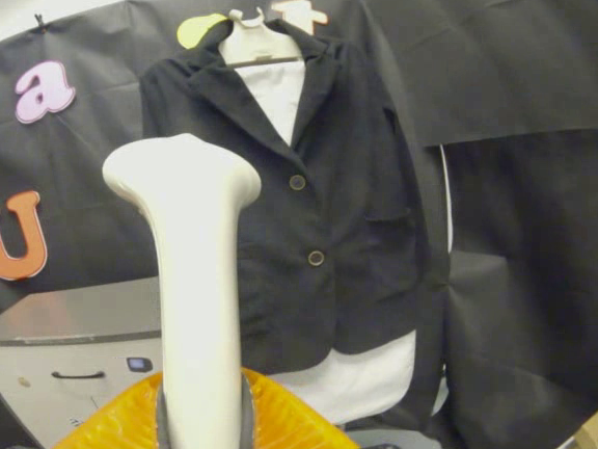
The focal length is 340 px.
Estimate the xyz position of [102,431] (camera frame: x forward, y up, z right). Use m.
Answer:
(0.072, -0.076, -0.056)

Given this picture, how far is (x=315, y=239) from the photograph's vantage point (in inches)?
20.40

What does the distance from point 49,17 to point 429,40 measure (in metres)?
1.261

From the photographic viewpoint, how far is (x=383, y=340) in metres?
0.545

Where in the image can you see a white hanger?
(252, 26)

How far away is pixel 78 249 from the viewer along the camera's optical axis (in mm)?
865

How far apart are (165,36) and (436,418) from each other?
2023 millimetres

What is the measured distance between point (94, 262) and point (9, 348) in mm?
496

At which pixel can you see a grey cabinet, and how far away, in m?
(70, 349), 0.461 m

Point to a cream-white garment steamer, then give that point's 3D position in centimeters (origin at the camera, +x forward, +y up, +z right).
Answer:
(197, 297), at (12.1, -3.2, -3.8)

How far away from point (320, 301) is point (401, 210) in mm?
221

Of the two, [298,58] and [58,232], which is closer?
[298,58]

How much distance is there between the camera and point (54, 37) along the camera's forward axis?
70.0 centimetres

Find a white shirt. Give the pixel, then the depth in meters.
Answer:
[280,88], 0.514 meters

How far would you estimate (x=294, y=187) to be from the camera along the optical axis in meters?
0.512

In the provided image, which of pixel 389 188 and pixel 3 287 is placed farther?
pixel 3 287

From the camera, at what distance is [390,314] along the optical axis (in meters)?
0.553

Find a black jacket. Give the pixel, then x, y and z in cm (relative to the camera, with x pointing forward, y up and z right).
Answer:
(334, 213), at (53.4, 2.0, 5.8)

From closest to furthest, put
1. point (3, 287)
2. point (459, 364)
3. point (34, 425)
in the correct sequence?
1. point (34, 425)
2. point (3, 287)
3. point (459, 364)

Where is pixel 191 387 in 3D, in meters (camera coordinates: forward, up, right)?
(0.101, -0.066, -0.035)

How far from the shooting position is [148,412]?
90 mm

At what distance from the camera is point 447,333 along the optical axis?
1139 millimetres
